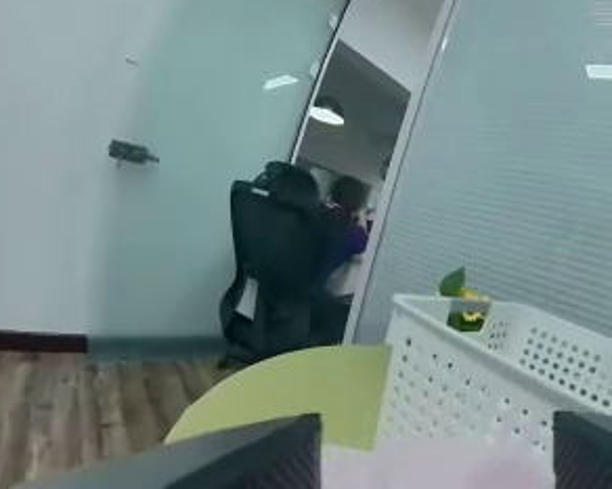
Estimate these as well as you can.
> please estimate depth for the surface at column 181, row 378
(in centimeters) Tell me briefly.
180.5 cm from the camera.
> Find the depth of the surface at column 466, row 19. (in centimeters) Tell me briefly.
It's roughly 101.9 cm from the lens.
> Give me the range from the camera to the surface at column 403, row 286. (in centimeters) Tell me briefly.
The surface at column 403, row 286 sits about 108.1 cm away.
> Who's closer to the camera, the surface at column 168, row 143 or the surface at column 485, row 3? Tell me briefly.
Closer: the surface at column 485, row 3
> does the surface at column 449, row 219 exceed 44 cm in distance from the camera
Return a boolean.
true
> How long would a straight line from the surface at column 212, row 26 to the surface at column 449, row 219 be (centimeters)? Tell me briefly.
They're about 162.7 cm apart.
